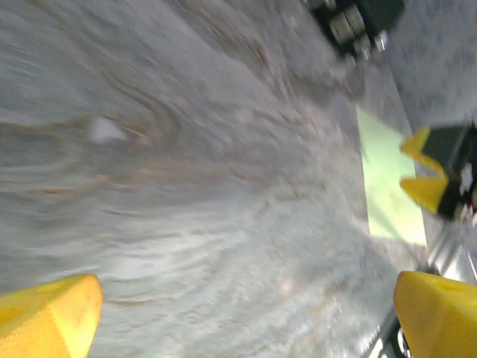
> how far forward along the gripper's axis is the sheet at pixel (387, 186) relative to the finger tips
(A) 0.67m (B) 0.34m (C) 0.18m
(B) 0.34m
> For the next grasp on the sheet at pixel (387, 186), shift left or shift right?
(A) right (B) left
(A) right
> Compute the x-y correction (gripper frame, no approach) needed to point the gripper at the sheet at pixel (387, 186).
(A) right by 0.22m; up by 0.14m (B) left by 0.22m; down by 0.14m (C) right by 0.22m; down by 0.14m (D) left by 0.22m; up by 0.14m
(C) right by 0.22m; down by 0.14m
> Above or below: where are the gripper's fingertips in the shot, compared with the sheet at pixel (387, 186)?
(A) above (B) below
(B) below
